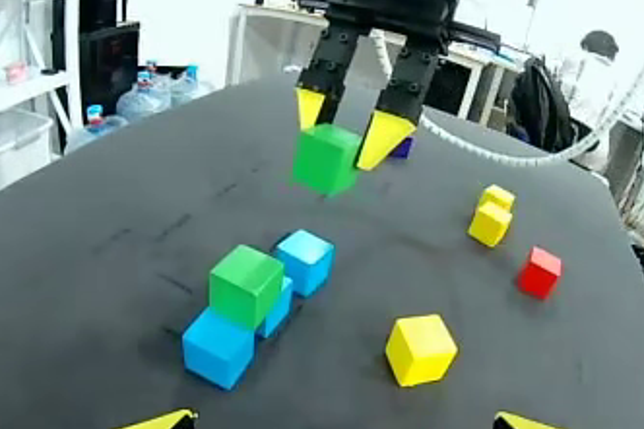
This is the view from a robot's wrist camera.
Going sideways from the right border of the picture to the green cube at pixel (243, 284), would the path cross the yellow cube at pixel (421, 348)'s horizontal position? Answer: yes
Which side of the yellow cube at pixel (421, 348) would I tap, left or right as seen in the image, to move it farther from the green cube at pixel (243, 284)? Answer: left
